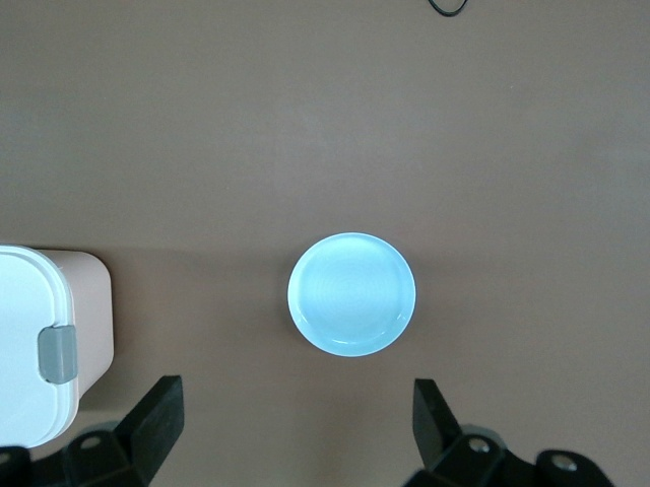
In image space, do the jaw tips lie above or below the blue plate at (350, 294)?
below
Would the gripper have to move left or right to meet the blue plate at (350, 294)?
right
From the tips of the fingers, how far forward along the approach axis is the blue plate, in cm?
41.7 cm
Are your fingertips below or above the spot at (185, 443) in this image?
above
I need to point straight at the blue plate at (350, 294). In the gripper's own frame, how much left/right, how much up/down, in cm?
4.9 cm right, 6.3 cm down
